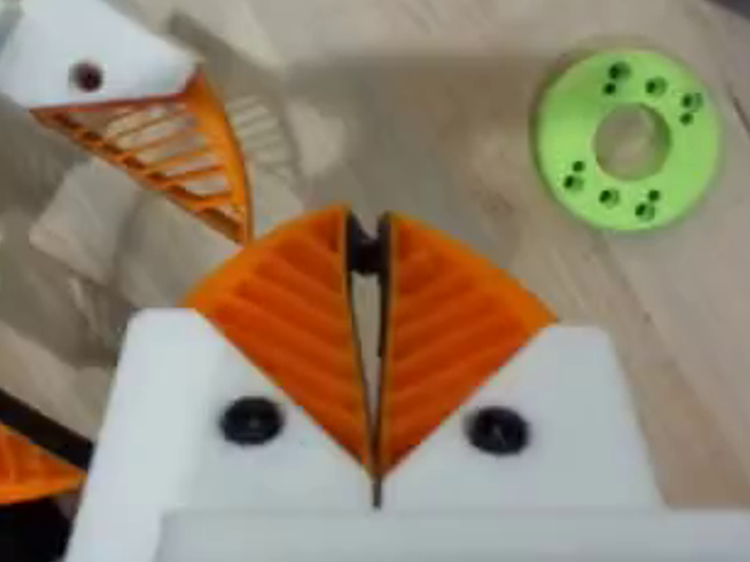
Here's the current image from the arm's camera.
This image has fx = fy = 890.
the green disc at [626, 81] grasp width:
0.089m
depth order the green disc at [626, 81] vs the small dark screw at [252, 419] - farther:
The green disc
the green disc at [626, 81] → the small dark screw at [252, 419] length:
0.329m
